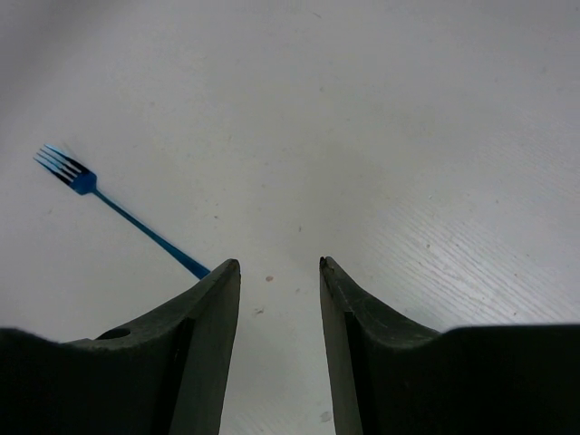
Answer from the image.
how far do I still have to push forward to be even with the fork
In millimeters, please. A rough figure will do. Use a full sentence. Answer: Depth-wise, along the approach, the fork lies in front of the fingers by 169 mm.
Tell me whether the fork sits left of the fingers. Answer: Yes.
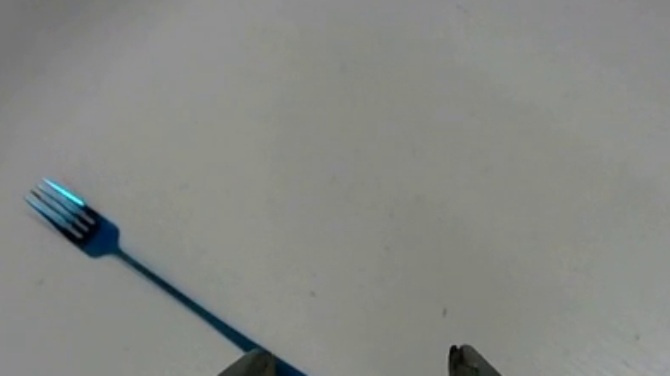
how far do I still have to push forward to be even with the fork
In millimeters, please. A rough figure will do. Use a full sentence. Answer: Depth-wise, along the approach, the fork lies in front of the fingers by 205 mm.
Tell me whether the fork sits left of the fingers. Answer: Yes.
